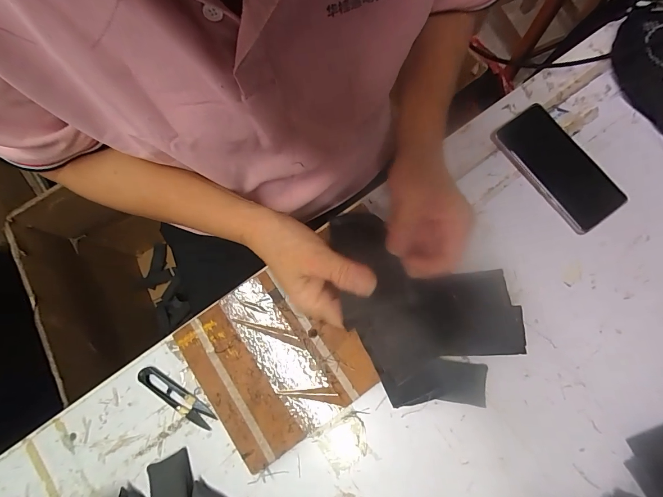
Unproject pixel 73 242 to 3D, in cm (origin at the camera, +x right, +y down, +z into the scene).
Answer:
(-68.0, -1.6, 88.7)

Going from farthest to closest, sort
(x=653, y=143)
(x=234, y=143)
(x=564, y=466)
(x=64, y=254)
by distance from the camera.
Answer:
(x=64, y=254) → (x=653, y=143) → (x=564, y=466) → (x=234, y=143)

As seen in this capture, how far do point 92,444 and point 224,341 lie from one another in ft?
0.60

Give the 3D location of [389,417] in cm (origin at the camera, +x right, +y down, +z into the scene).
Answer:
(6.4, 18.6, 37.2)

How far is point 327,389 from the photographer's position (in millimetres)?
368

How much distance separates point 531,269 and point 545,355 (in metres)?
0.10

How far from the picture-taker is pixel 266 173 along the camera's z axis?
33.6 centimetres

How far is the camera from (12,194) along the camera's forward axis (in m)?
0.96

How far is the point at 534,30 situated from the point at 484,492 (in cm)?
129.4

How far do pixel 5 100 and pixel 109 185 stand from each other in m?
0.09

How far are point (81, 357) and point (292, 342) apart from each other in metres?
0.61

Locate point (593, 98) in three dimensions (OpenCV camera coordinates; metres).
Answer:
(0.343, -0.197, 0.441)

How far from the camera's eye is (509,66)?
1.16m

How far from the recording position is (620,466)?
353 mm

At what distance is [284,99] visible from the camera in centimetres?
26.1

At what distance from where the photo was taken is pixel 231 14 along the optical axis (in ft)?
0.66

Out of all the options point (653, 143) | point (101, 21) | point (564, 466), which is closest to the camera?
point (101, 21)

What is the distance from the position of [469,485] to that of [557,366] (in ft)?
0.53

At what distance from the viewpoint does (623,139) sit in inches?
16.81

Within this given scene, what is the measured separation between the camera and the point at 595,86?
0.44m

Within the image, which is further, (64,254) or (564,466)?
(64,254)

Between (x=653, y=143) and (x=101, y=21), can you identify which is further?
(x=653, y=143)

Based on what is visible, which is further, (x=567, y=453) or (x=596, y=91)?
(x=596, y=91)
